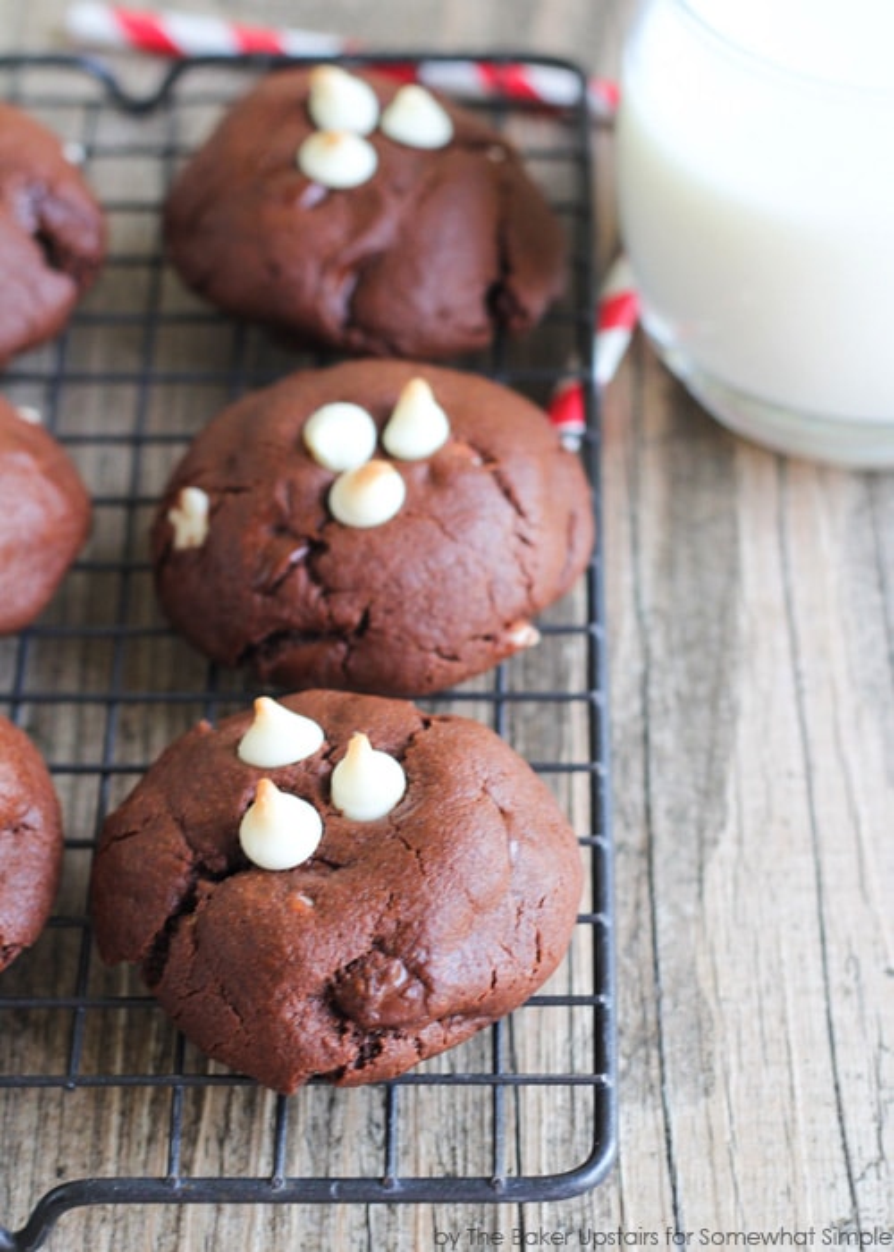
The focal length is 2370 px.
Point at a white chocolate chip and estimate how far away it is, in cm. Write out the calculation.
Position in the image: (367, 780)
Endpoints: (358, 730), (369, 820)
Span in the image = sqrt((369 - 358)**2 + (820 - 730)**2) = 91 px
True span ~ 1.2 cm
Depth = focal length * true span / span in the image = 2370 * 1.2 / 91 = 31.3 cm
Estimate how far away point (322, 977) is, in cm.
30.0
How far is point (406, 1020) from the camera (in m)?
0.299
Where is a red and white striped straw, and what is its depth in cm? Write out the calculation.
Position in the image: (605, 349)
Endpoints: (564, 442), (626, 258)
Span in the image = sqrt((626 - 564)**2 + (442 - 258)**2) = 194 px
True span ~ 3.3 cm
Depth = focal length * true span / span in the image = 2370 * 3.3 / 194 = 40.3 cm
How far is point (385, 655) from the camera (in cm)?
34.1
